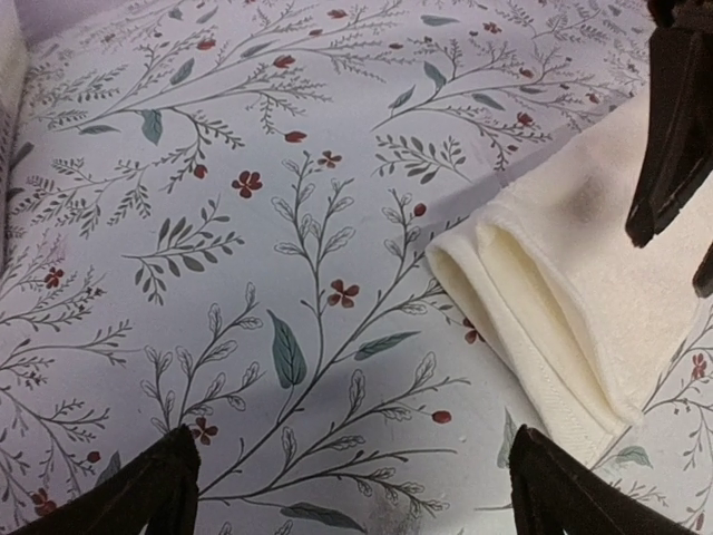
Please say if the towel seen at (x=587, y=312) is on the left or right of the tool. Right.
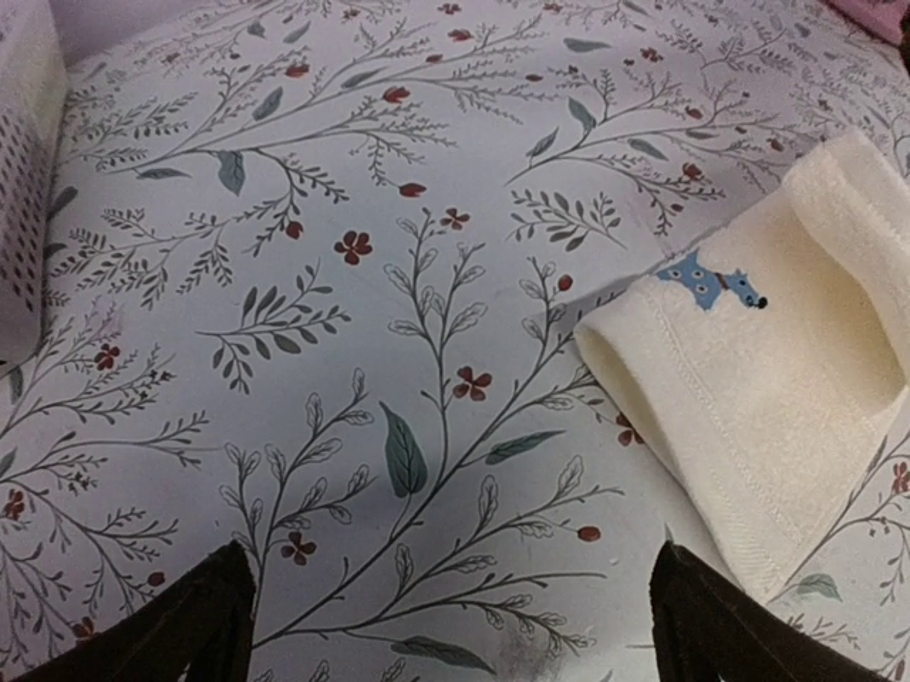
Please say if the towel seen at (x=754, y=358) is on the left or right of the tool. Right.
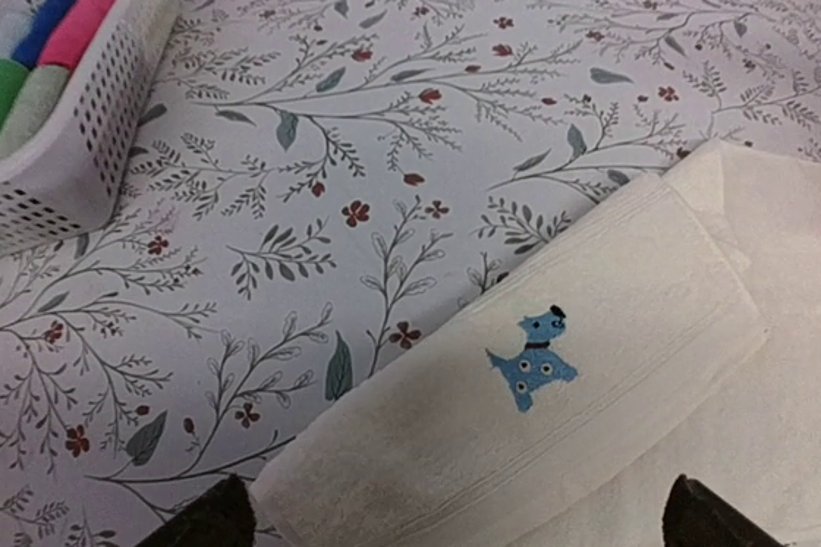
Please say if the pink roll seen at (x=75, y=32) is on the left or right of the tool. Left.
